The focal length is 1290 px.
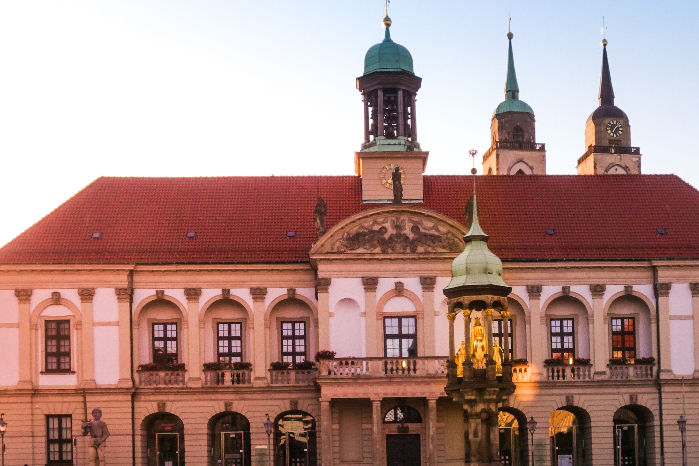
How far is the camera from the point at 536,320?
52.4m

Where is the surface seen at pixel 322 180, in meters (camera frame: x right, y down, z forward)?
(-1.19, -2.30, 57.26)

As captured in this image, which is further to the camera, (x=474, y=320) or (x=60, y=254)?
(x=60, y=254)

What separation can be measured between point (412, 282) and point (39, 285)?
1487 centimetres

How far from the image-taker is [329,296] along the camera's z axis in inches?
2034

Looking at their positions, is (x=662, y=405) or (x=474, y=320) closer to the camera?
(x=474, y=320)

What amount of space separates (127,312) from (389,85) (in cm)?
1495

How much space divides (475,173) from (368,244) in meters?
7.11

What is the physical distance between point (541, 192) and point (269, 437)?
53.4ft

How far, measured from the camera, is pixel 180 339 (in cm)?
5232

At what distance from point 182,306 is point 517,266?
541 inches

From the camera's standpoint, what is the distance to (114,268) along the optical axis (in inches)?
2032

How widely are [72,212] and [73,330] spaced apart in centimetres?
543

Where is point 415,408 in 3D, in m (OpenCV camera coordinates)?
(2.66, 7.07, 51.48)

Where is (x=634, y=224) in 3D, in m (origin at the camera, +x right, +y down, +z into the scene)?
(12.13, -0.37, 54.34)

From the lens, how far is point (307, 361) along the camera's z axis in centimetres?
5222

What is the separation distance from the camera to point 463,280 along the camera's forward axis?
118 feet

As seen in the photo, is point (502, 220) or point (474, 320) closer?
point (474, 320)

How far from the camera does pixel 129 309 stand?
170ft

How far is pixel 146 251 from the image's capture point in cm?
5243

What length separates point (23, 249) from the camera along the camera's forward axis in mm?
52285
